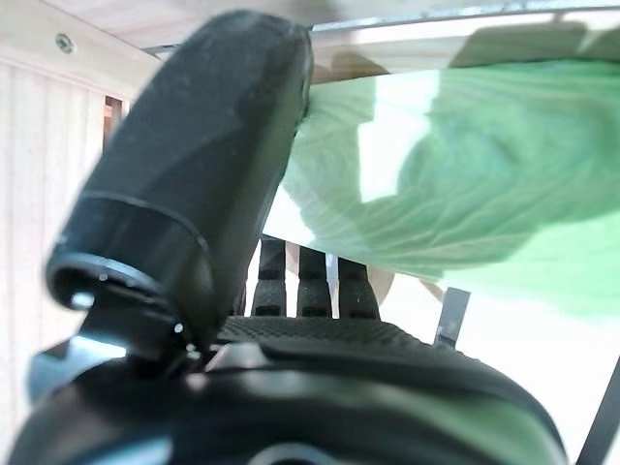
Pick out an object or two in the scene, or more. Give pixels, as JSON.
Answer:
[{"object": "cabbage", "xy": [456, 193]}]

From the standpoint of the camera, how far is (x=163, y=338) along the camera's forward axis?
0.174 ft

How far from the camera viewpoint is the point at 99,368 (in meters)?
0.05
